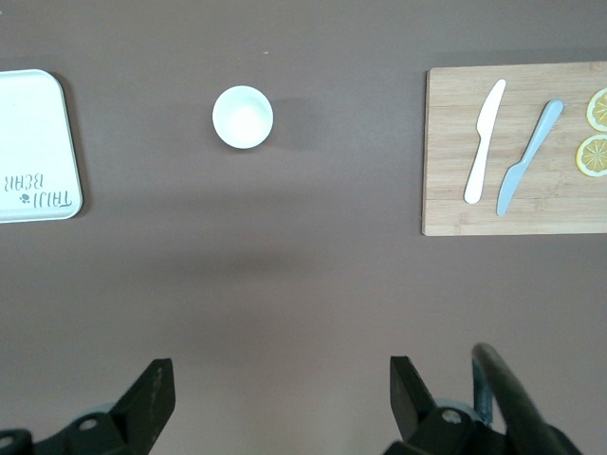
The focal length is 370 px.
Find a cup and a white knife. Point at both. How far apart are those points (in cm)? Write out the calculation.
Cup: at (243, 116), depth: about 51.6 cm
White knife: at (487, 114), depth: about 51.1 cm
Gap across the image: about 34.3 cm
Depth gap = 51.6 - 51.1 = 0.5 cm
Total distance = sqrt(gap across the image^2 + depth gap^2) = sqrt(34.3^2 + 0.5^2) = 34.3 cm
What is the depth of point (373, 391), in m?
0.614
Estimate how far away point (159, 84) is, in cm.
53.4
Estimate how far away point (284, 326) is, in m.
0.598
